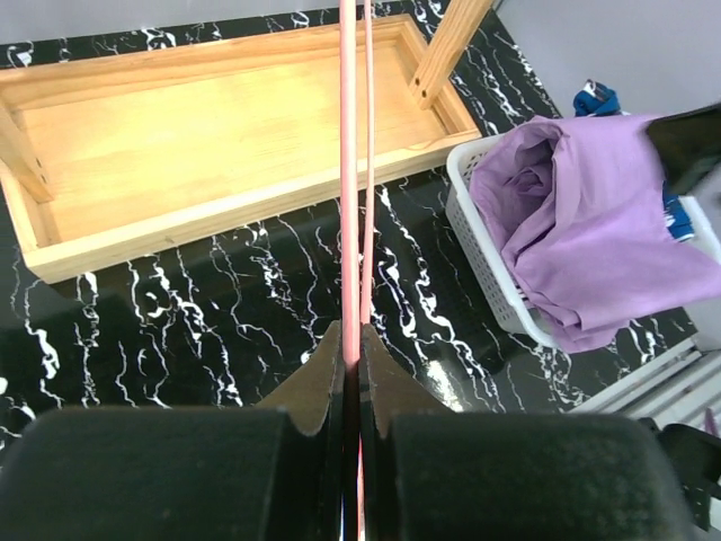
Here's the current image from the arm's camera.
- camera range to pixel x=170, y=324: 480 mm
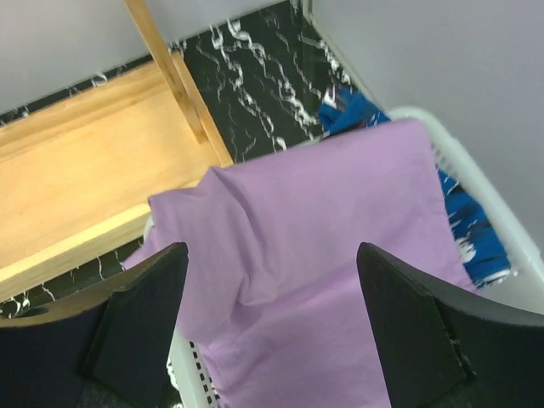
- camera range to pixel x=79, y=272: 449 mm
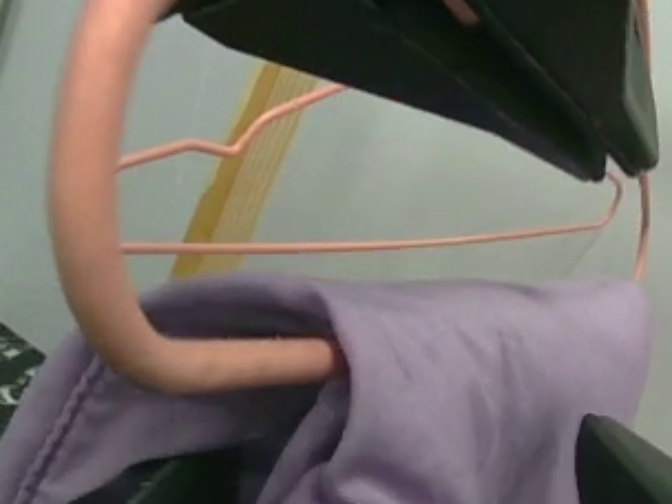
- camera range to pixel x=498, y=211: 644 mm
